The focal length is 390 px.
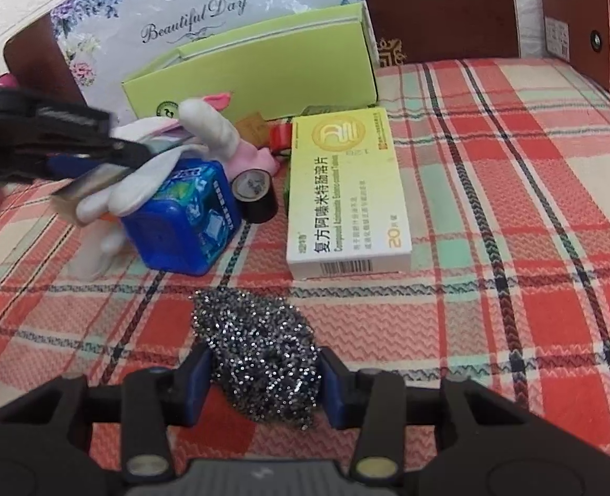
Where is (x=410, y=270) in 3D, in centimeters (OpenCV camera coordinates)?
(5.7, 1.2, 20.7)

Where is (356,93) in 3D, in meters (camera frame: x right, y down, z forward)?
(0.055, -0.154, 0.371)

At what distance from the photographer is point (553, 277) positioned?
0.177 m

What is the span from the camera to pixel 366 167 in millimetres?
230

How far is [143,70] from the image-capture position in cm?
42.8

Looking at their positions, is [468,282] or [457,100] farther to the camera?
[457,100]

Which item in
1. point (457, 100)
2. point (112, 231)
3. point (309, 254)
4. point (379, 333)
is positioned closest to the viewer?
point (379, 333)

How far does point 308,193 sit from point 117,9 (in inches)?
19.63

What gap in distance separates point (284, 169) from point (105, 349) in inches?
7.84

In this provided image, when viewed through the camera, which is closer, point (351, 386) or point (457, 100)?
point (351, 386)

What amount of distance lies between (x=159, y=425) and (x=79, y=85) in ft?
2.241

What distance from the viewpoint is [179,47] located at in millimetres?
506

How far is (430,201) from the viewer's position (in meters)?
0.250

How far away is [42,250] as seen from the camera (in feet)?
1.065

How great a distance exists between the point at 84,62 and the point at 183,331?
0.566m

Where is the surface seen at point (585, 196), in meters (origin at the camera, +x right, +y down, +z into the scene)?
(0.195, -0.036, 0.218)

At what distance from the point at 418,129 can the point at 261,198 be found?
166 mm

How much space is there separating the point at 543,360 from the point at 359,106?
12.16 inches

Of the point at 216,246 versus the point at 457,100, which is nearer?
the point at 216,246

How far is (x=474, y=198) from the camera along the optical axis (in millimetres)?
241

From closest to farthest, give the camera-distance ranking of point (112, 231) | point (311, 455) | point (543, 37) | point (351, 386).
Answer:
point (351, 386)
point (311, 455)
point (112, 231)
point (543, 37)

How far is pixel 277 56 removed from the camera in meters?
0.353

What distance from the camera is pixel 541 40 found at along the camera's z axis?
43.4 cm
